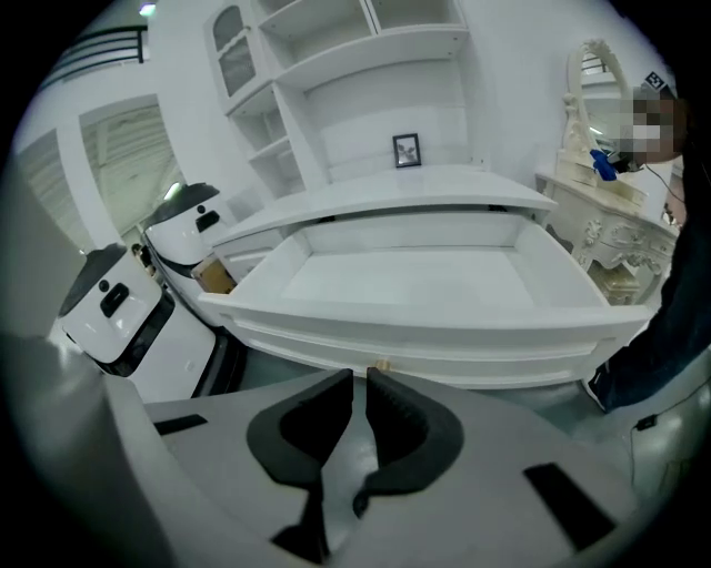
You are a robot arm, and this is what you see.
Is it more than 2 metres from the camera to point column 264, row 200? Answer: no
What's the z-distance of point column 502, row 282 from the camera? Answer: around 0.243 metres
What's the camera depth reading for point column 307, row 233? Answer: around 0.439 metres
Given 0.24 metres, is point column 407, row 240 nearer the camera than that? Answer: no
Point column 371, row 208 — depth? Answer: around 0.312 metres
Work out whether point column 222, row 335 or point column 321, row 186 is the more distant one. Answer: point column 222, row 335
Estimate the real-world distance between point column 407, row 240 and point column 222, row 335. Answer: around 1.322 metres
